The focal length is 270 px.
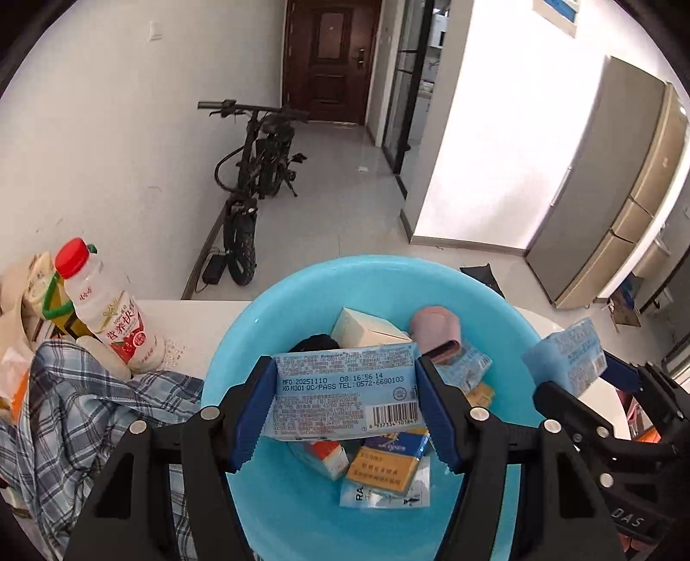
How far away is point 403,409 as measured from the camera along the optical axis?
10.3 centimetres

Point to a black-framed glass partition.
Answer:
(408,86)

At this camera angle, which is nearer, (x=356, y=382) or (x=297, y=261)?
(x=356, y=382)

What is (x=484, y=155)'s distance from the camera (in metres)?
1.135

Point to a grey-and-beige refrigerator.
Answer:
[604, 181]

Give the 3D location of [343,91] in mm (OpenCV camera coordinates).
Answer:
(-17, -2755, 2888)

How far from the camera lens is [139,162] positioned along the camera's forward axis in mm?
649

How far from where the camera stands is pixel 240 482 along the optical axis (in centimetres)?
11.9

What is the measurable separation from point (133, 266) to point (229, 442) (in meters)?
0.981

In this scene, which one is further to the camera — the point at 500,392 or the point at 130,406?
the point at 500,392

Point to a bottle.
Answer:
(108, 314)

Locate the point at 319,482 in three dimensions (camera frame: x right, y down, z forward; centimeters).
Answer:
(-2.4, 18.3, 20.6)

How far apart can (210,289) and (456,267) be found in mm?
1411

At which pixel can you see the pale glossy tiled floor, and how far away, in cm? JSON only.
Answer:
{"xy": [345, 207], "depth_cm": 181.3}

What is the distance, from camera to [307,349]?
0.742ft

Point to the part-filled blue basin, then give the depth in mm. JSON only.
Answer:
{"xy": [242, 345], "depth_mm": 186}

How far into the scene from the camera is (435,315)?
0.890 feet

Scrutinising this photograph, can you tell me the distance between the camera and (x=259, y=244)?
149.2 centimetres

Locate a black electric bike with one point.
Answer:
(255, 172)

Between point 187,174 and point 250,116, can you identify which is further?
point 187,174

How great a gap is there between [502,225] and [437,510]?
176.4 cm

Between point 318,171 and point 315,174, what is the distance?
5.3 cm

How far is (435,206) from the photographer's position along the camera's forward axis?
1.417 meters
